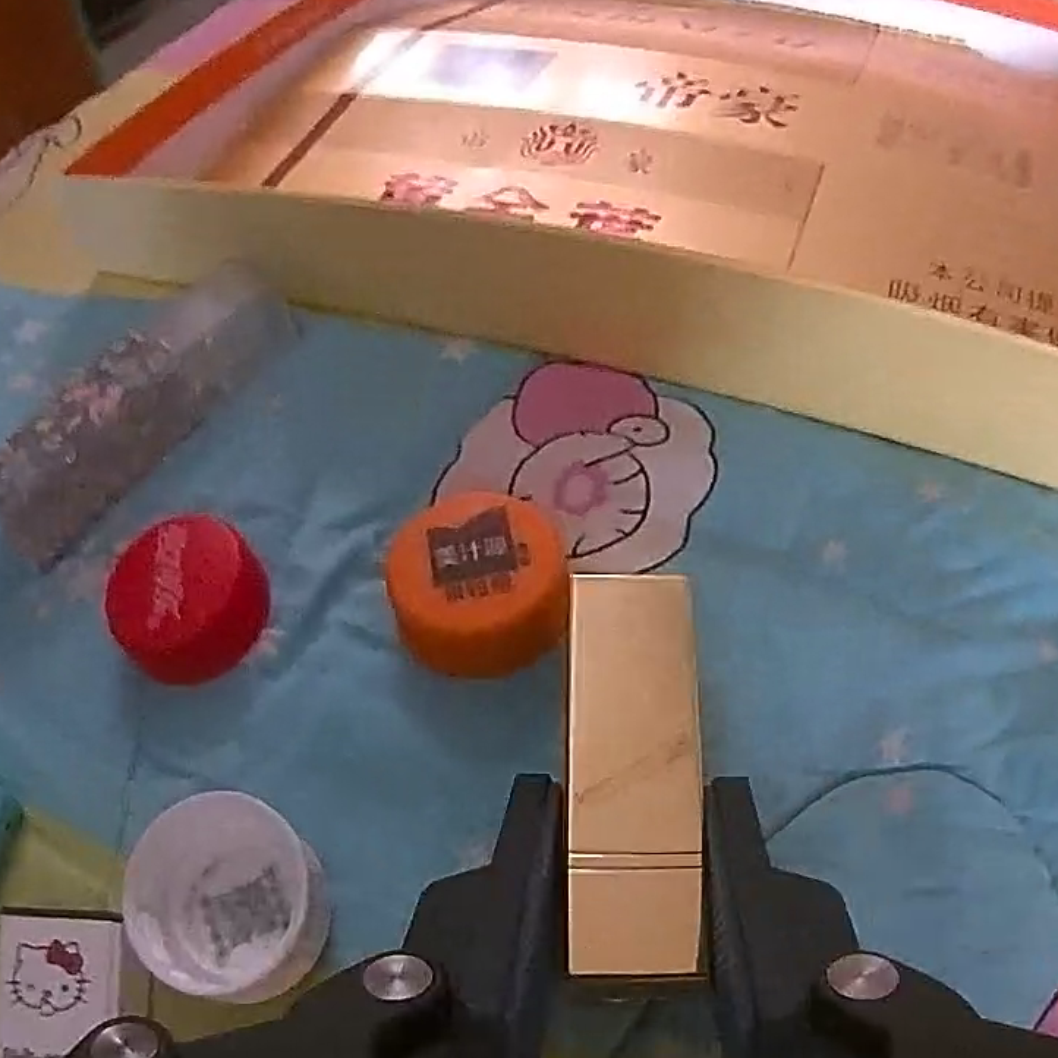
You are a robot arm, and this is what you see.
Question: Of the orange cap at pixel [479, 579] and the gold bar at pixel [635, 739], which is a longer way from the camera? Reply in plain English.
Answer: the orange cap

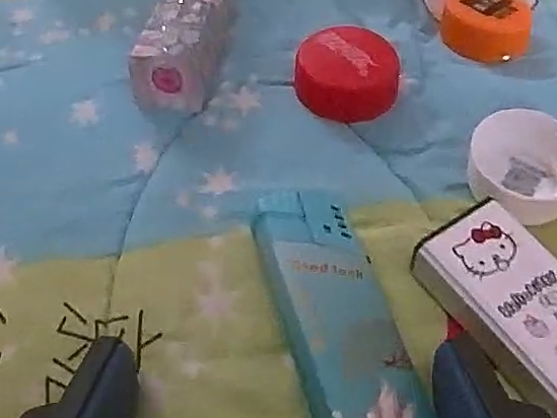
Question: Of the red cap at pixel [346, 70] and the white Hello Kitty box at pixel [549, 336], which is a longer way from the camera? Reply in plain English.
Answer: the red cap

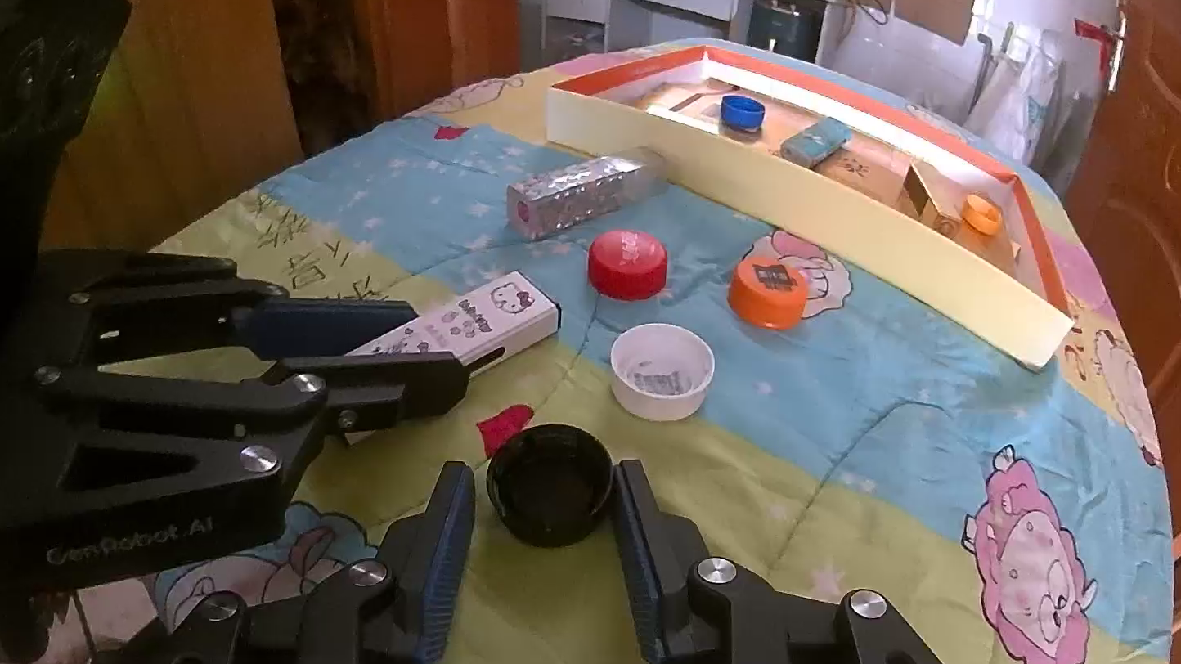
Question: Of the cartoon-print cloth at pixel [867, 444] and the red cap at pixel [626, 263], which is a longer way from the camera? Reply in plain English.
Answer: the red cap

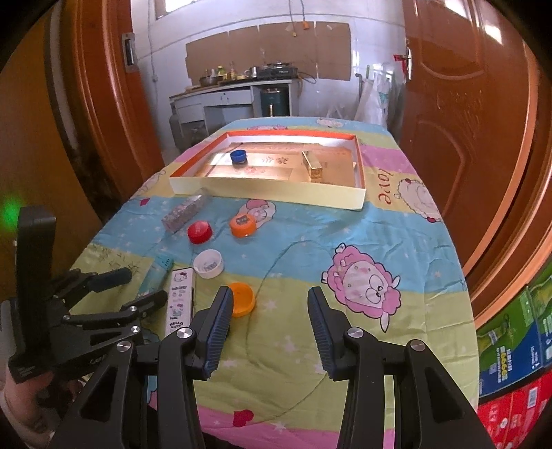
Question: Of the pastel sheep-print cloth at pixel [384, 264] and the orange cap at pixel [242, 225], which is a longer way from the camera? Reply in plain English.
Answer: the orange cap

